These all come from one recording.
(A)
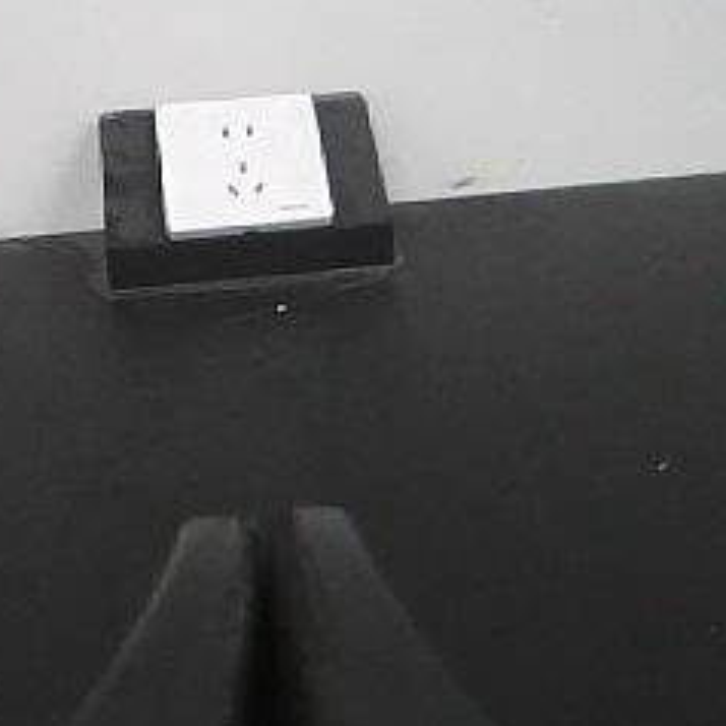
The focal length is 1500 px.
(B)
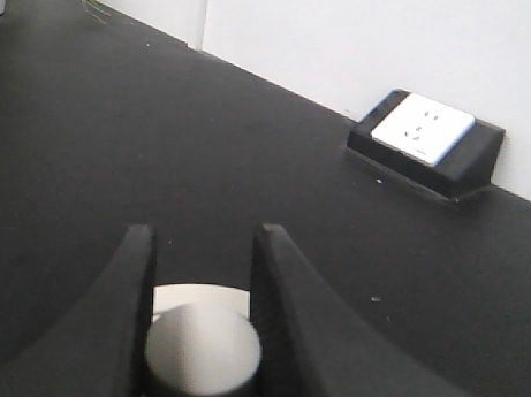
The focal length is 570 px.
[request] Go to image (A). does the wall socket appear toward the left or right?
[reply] Left
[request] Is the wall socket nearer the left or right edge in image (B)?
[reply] Right
